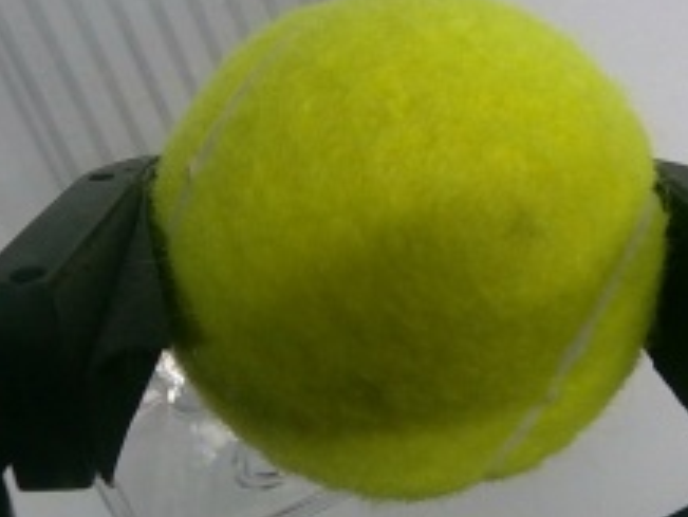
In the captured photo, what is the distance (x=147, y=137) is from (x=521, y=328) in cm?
15.8

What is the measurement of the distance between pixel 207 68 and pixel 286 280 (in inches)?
5.81

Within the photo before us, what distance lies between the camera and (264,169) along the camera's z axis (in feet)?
0.22

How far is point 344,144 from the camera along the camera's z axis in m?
0.06

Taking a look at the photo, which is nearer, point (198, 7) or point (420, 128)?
point (420, 128)

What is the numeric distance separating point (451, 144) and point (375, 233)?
0.035ft

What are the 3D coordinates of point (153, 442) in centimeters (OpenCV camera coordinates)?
(-6.1, 5.9, 22.3)

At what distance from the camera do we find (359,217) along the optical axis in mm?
62

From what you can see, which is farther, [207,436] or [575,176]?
[207,436]

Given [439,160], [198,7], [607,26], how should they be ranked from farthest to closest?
[607,26] → [198,7] → [439,160]

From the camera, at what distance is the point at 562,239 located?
0.210 feet

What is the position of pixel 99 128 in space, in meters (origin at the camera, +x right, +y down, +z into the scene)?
(-0.069, -0.037, 0.198)

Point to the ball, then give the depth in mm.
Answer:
[413,239], 62 mm

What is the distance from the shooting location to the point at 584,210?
0.07 metres

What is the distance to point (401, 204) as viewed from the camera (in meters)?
0.06

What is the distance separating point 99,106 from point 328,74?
14.9 cm

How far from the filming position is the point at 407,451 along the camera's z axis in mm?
75

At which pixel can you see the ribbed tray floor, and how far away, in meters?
(58, 11), 0.189 meters

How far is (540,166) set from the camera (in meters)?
0.06
